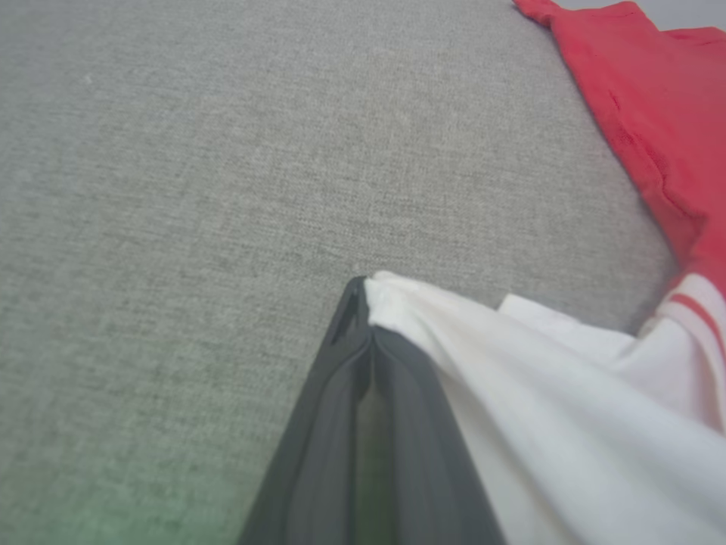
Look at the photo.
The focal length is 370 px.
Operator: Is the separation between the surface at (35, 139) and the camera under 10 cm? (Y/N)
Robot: N
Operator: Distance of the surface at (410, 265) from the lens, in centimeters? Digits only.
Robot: 10.8
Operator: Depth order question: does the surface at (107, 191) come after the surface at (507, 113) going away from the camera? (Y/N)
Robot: N
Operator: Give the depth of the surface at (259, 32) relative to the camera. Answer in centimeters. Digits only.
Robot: 17.8
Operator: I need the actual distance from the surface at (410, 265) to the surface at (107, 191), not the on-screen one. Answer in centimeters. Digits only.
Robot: 9.6
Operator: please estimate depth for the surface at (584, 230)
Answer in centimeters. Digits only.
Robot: 12.0
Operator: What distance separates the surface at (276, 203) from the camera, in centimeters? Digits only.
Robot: 11.7
